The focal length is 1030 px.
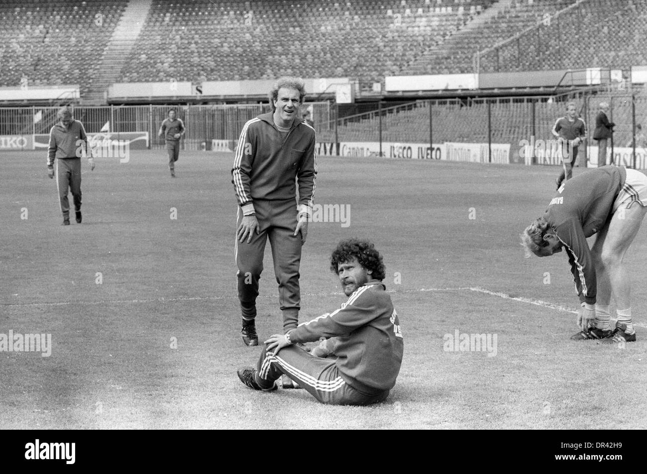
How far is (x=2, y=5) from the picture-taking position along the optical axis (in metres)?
65.4

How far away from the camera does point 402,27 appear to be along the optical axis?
188ft

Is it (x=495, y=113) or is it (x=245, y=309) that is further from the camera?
(x=495, y=113)

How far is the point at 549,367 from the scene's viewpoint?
7469 mm

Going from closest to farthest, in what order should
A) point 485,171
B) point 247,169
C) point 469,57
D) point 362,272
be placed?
point 362,272 → point 247,169 → point 485,171 → point 469,57

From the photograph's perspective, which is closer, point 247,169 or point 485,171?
point 247,169

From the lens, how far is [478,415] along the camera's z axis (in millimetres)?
6133

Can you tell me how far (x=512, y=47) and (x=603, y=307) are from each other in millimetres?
42470

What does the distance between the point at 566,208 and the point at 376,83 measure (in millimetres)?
43421

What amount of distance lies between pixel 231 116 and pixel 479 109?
14.6m

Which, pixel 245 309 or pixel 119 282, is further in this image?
pixel 119 282

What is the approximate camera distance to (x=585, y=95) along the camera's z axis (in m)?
38.5

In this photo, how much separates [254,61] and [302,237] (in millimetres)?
50154

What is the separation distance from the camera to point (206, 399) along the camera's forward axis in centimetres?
657

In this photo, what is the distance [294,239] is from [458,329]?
1.86 metres

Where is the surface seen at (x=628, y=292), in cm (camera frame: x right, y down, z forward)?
(244, 45, 825)

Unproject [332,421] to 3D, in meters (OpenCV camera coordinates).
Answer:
(0.05, 1.08, 6.02)

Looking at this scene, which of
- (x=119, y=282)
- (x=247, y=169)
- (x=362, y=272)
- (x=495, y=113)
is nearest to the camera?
(x=362, y=272)

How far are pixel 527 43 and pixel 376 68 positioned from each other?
8.53 m

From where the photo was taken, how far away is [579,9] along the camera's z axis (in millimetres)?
50094

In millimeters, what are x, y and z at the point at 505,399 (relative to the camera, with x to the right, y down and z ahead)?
(1156, 1031, 6527)

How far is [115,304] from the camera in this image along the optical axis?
34.2 ft

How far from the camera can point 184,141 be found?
5306 centimetres
